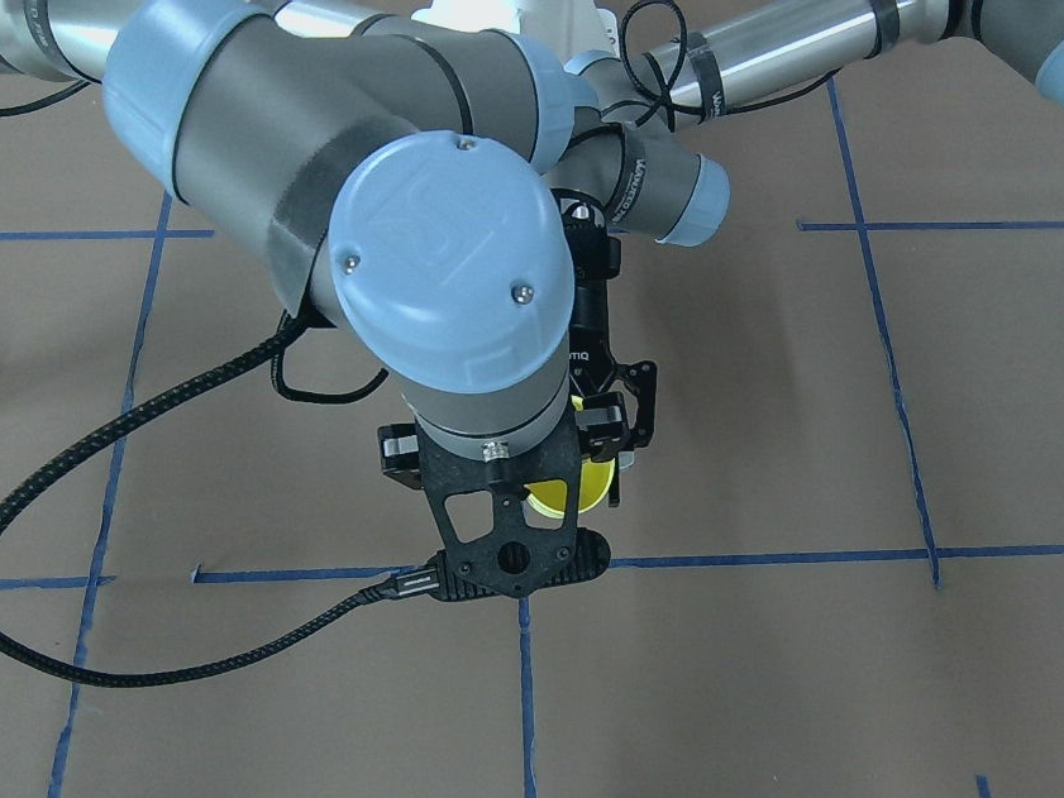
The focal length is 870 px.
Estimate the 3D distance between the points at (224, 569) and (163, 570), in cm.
5.7
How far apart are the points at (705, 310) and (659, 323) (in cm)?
5.3
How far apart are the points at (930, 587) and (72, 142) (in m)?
1.068
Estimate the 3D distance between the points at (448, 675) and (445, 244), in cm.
58.8
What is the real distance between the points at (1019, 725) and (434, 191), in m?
0.754
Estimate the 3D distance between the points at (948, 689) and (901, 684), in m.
0.044
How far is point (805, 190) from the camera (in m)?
1.038
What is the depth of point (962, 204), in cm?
104.4
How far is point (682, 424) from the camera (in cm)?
90.9
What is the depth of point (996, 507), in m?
0.883
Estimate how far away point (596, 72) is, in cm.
78.4
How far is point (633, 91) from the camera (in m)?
0.767
